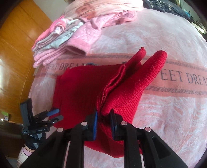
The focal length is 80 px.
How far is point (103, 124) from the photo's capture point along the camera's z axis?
11.3cm

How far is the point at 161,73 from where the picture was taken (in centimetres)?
20.2

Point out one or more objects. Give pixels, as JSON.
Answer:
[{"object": "wooden wardrobe", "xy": [17, 51]}]

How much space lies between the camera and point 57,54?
1.373ft

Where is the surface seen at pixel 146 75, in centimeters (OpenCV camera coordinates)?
(6.1, -1.9, 10.0)

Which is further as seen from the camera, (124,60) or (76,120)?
(124,60)

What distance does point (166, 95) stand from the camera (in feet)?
0.581

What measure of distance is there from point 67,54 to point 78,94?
297mm

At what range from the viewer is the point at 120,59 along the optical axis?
0.885ft

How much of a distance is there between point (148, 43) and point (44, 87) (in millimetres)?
587

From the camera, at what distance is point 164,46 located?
0.225 m

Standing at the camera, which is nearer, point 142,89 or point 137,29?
point 142,89

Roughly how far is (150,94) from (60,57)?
0.520m

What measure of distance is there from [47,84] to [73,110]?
285 mm

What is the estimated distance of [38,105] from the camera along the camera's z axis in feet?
1.196

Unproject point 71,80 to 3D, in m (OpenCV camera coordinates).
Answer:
(-0.126, -0.029, 0.294)

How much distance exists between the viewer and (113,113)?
0.329 ft

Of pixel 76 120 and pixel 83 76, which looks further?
pixel 83 76
